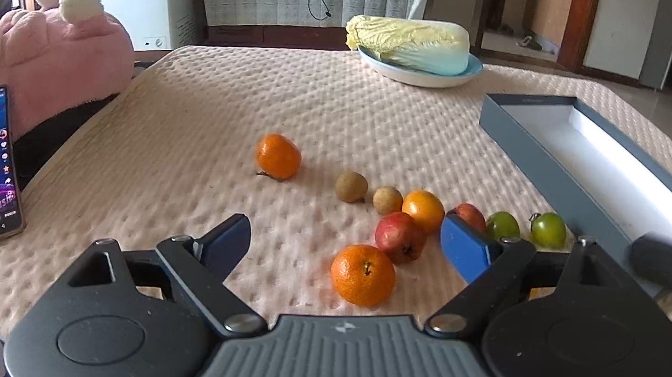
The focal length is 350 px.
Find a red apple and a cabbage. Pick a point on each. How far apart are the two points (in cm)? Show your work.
Red apple: at (400, 236), depth ≈ 21.8 cm
Cabbage: at (436, 47), depth ≈ 49.8 cm
Difference across the image ≈ 22.4 cm
Depth difference = 49.8 − 21.8 = 28.0 cm
Total distance = √(difference across the image² + depth difference²) = √(22.4² + 28.0²) = 35.9 cm
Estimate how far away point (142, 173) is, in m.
0.280
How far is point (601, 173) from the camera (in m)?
0.335
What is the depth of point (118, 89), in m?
0.372
